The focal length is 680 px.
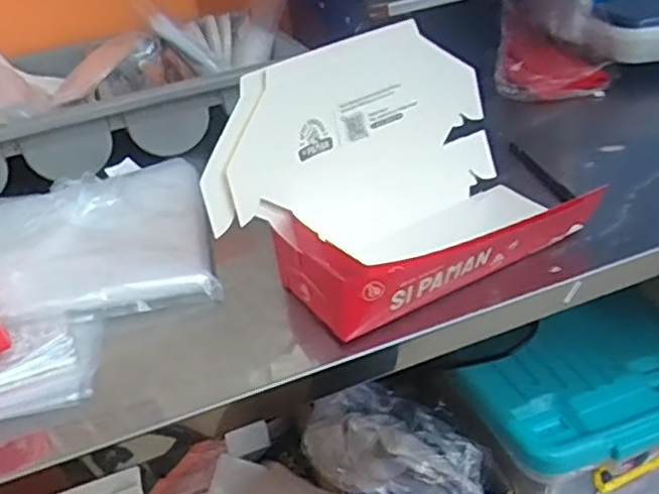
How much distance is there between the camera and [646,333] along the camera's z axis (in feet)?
3.442

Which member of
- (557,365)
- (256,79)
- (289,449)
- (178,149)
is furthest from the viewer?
(289,449)

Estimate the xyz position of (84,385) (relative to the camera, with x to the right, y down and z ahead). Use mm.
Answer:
(-185, 104, 516)

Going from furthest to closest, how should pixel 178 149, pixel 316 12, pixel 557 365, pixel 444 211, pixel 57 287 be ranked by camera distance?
1. pixel 557 365
2. pixel 316 12
3. pixel 178 149
4. pixel 444 211
5. pixel 57 287

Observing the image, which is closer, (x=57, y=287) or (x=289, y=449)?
(x=57, y=287)

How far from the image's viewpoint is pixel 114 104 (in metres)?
0.791

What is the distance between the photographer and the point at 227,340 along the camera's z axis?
1.802 feet

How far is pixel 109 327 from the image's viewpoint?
576 mm

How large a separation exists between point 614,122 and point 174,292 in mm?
604

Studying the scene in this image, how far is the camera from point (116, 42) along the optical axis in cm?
89.6

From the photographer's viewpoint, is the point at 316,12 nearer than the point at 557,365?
Yes

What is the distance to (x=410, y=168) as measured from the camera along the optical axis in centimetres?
66.2

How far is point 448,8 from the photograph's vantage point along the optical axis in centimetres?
88.5

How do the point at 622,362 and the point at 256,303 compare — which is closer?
the point at 256,303

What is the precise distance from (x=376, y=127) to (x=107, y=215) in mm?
285

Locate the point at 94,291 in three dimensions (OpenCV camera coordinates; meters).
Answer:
(-0.202, 0.038, 0.587)

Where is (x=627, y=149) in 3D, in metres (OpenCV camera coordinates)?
(0.393, -0.128, 0.903)

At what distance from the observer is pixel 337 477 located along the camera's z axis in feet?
3.377

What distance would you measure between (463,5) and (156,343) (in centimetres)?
59.2

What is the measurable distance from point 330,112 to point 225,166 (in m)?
0.121

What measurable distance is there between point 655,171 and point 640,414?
0.362m

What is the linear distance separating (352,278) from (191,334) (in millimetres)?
153

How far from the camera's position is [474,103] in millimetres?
681
